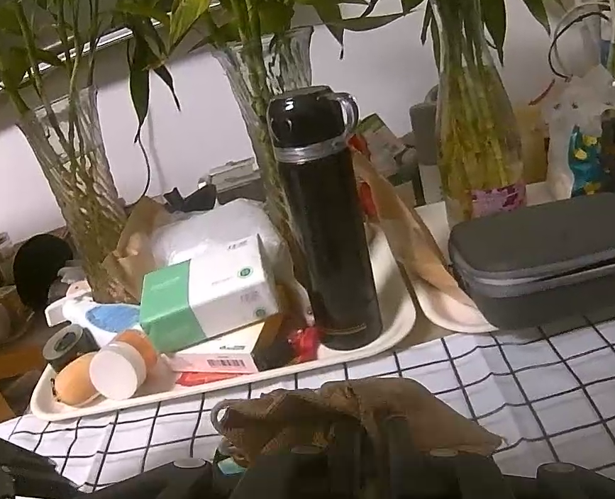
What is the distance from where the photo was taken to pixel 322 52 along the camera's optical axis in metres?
1.034

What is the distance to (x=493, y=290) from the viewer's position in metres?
0.424

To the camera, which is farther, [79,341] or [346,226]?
[79,341]

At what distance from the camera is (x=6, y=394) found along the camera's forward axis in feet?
2.785

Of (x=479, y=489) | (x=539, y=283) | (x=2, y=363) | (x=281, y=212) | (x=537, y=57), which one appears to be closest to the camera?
(x=479, y=489)

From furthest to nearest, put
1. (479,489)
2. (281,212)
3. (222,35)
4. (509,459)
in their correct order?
(281,212) > (222,35) > (509,459) > (479,489)

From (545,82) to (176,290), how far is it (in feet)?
2.953

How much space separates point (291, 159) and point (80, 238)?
340 millimetres

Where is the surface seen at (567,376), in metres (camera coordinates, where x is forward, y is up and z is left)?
(0.388, -0.101, -0.211)

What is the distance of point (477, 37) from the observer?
55.7 centimetres

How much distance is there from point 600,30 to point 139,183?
3.556ft

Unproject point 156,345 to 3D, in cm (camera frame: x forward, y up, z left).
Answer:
(50.5, -9.2, 15.1)

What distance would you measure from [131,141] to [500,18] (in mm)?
830

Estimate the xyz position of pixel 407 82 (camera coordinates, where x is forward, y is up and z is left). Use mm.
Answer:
(1045, 346, -197)

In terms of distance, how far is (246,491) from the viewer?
0.077 m

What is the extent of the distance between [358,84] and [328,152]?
678 mm

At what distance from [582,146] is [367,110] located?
0.565m

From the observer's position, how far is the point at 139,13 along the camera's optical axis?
53.2 centimetres

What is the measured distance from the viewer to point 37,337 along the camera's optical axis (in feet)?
2.939

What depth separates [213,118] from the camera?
43.88 inches

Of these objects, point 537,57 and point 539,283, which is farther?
point 537,57

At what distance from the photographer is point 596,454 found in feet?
1.021

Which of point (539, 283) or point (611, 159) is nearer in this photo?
point (539, 283)
